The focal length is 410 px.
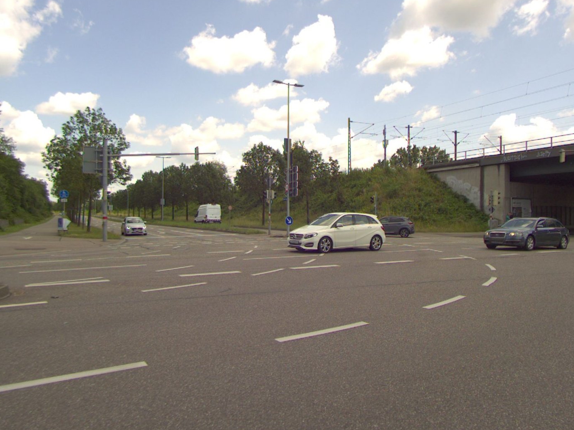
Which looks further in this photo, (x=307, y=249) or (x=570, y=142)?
(x=570, y=142)

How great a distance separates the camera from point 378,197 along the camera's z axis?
45663 millimetres

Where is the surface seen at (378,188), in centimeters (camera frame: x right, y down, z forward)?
(1055, -300, 4817)

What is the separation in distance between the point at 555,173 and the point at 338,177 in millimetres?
26411

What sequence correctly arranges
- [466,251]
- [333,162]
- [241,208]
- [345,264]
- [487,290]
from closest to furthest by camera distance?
[487,290] → [345,264] → [466,251] → [333,162] → [241,208]

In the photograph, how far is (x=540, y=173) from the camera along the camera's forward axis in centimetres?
4036

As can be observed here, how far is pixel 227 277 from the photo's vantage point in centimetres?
857

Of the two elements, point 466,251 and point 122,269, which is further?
point 466,251

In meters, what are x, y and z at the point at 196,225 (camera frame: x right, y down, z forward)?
(-9.54, 1.09, 42.85)

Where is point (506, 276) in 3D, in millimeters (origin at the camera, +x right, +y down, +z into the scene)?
(4964, 1336, 9550)

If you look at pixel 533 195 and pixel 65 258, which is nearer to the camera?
pixel 65 258

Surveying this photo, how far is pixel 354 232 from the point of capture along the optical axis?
1677 centimetres

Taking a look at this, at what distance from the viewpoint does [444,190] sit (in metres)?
44.1

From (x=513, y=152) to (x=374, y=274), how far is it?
115ft

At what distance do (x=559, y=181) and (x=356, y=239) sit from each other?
41.8m

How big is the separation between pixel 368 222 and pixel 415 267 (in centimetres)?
656

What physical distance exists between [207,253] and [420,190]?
110 ft

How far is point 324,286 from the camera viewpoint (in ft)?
25.8

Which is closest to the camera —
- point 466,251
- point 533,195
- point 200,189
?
point 466,251

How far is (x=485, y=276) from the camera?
31.8ft

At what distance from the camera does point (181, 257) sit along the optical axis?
515 inches

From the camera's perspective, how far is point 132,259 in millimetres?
12350

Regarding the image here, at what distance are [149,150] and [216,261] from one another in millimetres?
17099
